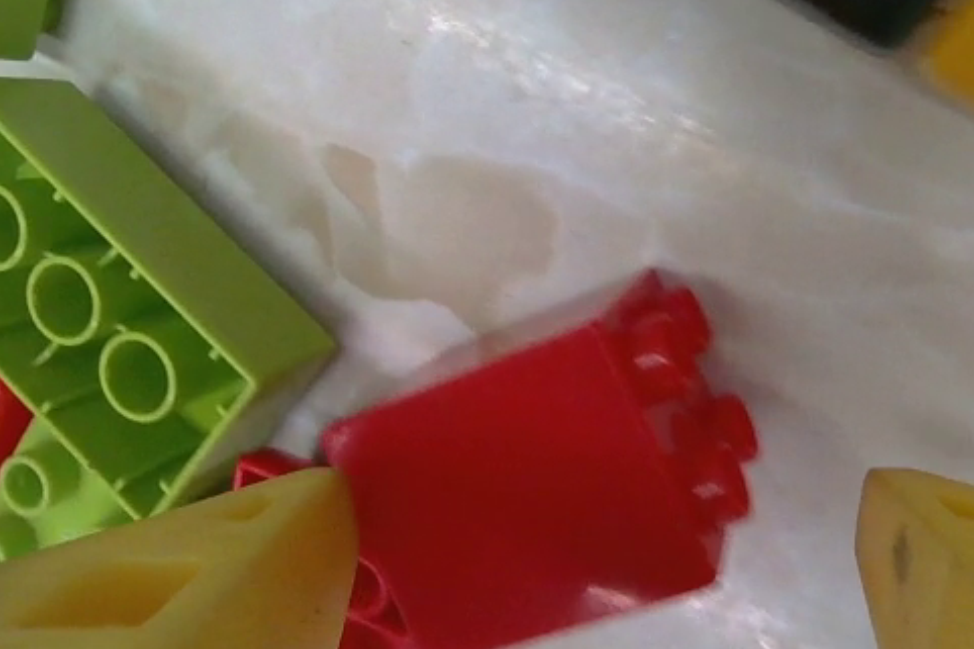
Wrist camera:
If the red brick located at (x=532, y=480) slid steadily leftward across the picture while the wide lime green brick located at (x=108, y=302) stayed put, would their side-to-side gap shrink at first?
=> Yes
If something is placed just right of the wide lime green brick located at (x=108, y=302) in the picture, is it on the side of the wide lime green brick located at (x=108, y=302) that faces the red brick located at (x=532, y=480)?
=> Yes
